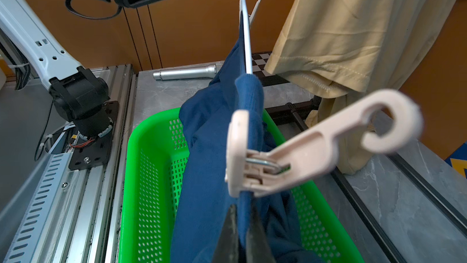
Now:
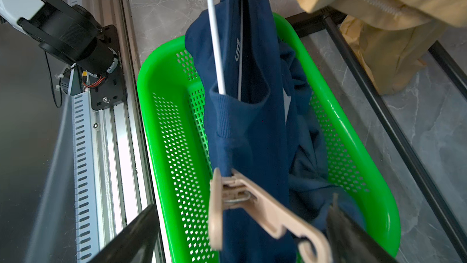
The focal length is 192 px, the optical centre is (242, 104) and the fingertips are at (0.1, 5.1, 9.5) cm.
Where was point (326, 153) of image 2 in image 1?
[298, 221]
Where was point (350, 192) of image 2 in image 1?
[324, 261]
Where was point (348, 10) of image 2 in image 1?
[295, 80]
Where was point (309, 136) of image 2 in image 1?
[281, 199]
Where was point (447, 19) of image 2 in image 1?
[351, 86]
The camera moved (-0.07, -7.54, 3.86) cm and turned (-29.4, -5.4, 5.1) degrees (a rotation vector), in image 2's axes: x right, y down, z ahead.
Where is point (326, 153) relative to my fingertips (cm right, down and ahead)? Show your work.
Match in image 1: (298, 221)
Lens distortion: small, but non-square pixels can throw off triangulation
Estimated depth ≈ 28.8 cm
Right of the camera ≈ 12.5 cm
Down from the camera ≈ 6.8 cm
Offset = (right, down, depth) − fingertips = (12.5, 6.8, 28.8) − (0.1, 5.1, 9.5) = (12.4, 1.7, 19.3) cm
Would closing now pinch that exact spot? no
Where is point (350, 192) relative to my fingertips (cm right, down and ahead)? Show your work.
Match in image 1: (324, 261)
Lens distortion: small
With the camera's turn undone = (324, 261) rotated by (29.4, 5.4, -5.1) degrees = (334, 134)
Parallax in y = 134 − 192 = -58 px
Pixels from centre = 134 − 104 = 30 px
Depth = (focal length × move down − pixels from centre × move ahead) ÷ parallax = (192 × (-7.54) − 30 × 3.86) ÷ (-58) = (-1447.68 − 115.8) ÷ (-58) = -1563.48 ÷ (-58) = 27.0 cm
Right of the camera ≈ 15.1 cm
Down from the camera ≈ 11.6 cm
Offset = (right, down, depth) − fingertips = (15.1, 11.6, 27.0) − (0.1, 5.1, 9.5) = (15.0, 6.5, 17.5) cm
Would closing now pinch that exact spot? no
